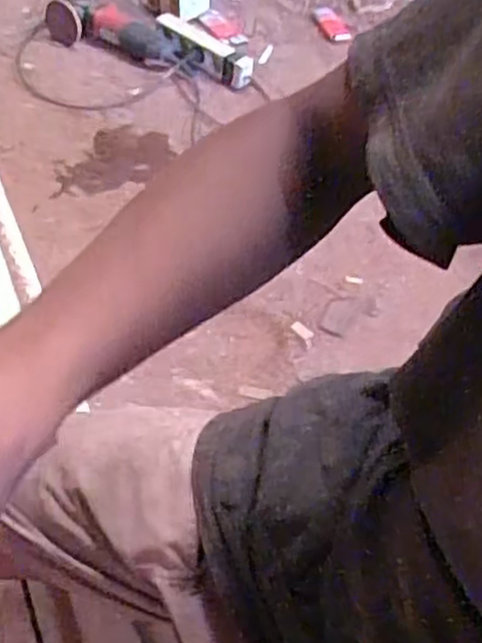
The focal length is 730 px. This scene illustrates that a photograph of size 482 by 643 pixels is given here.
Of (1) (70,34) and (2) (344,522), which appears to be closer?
(2) (344,522)

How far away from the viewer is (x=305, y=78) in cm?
151.8

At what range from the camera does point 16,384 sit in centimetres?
24.9

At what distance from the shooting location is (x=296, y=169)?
35.3 cm

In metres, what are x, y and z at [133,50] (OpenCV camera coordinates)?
(-0.214, -0.539, 1.433)

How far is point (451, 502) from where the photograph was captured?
1.333ft

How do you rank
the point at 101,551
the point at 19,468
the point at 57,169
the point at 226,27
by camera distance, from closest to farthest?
the point at 19,468 < the point at 101,551 < the point at 57,169 < the point at 226,27

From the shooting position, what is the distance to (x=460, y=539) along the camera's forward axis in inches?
15.88

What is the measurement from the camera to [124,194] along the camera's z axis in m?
1.23

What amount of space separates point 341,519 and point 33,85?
45.21 inches

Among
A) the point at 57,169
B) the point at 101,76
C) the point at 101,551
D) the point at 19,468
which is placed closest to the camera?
the point at 19,468

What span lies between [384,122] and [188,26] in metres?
1.31

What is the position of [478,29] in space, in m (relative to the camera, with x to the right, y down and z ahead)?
(0.089, -0.110, 0.277)

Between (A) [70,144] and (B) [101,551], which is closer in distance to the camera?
(B) [101,551]

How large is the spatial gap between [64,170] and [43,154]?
0.156ft

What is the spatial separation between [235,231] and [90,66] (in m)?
1.22

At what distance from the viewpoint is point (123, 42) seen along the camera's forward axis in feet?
4.74

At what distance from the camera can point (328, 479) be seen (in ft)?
1.72

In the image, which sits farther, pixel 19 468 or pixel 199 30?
pixel 199 30

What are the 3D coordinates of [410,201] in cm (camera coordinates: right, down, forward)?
(6.4, -4.6, 28.0)

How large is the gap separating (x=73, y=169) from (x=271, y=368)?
51.5 centimetres

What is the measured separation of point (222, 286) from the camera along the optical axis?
331mm

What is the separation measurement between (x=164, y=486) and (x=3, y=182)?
784 millimetres
